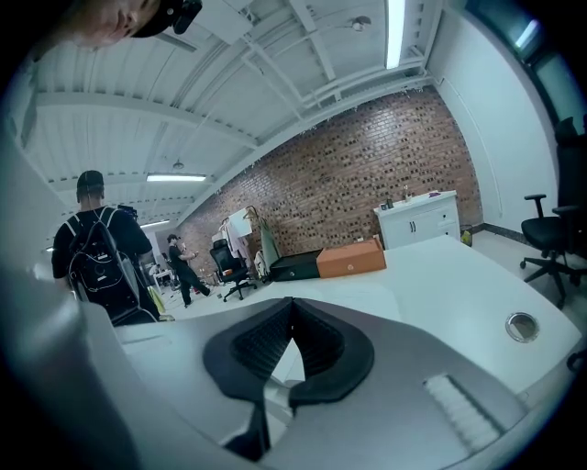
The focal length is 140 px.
**From where the camera is, is the point at (273, 127) the more distant one compared to the point at (281, 283)? Write 1 for yes and 0 for no.**
1

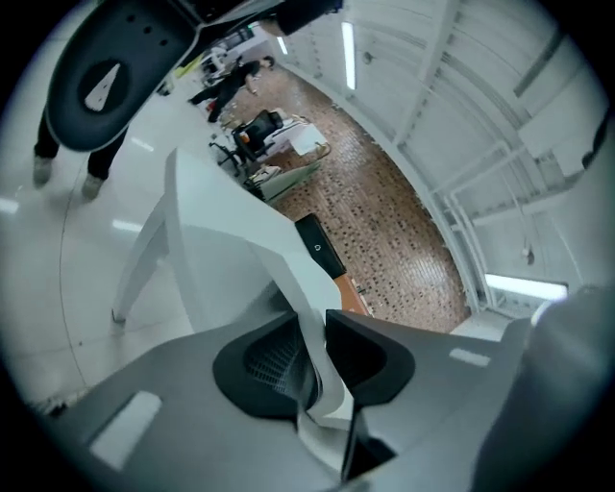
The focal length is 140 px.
**From where the camera is, is the point at (324, 257) the more distant one compared to the point at (322, 143)? Write 1 for yes and 0 for no.**
0

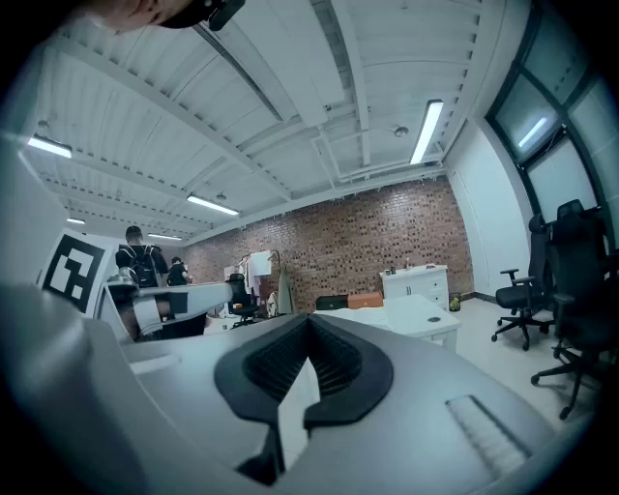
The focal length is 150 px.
**From where the camera is, is the point at (307, 193) the more distant one compared to the point at (373, 217)? Write 1 for yes and 0 for no.**
1

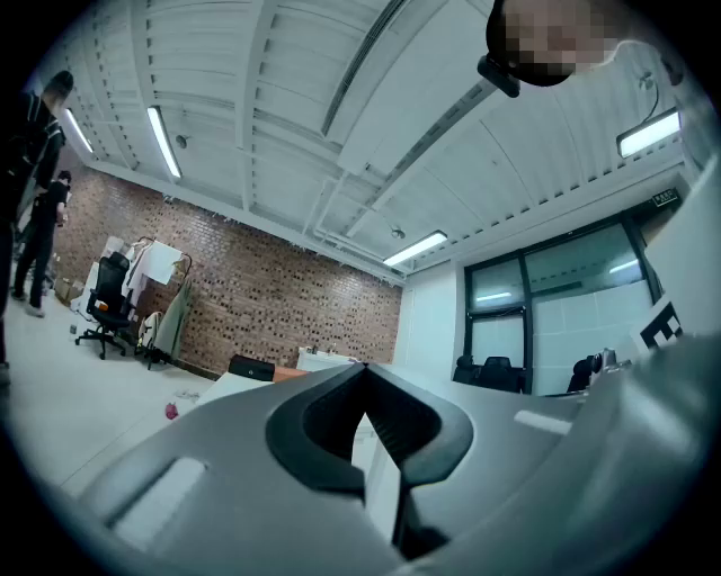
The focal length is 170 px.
**From where the camera is, is the point at (429, 180) the more distant one compared to the point at (430, 344)? Write 1 for yes and 0 for no.**
0

